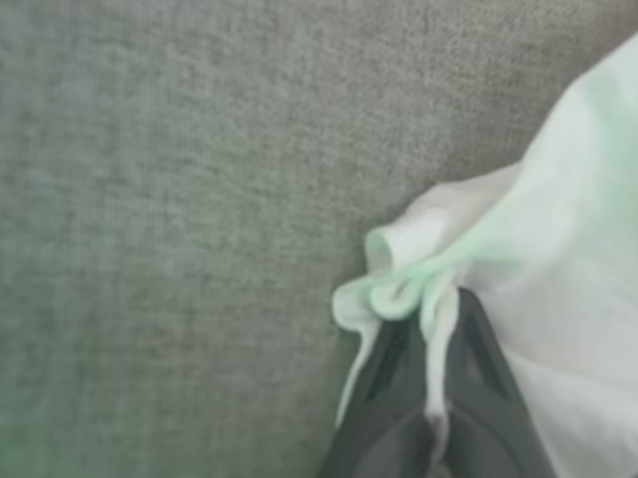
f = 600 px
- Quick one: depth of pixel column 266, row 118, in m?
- About 0.078 metres.
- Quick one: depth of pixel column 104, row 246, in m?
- About 0.072 metres.
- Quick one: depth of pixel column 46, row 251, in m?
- About 0.070 metres.
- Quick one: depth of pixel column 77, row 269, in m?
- About 0.071 metres.
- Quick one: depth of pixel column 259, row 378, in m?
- About 0.075 metres.
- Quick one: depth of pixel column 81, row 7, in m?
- About 0.074 metres.
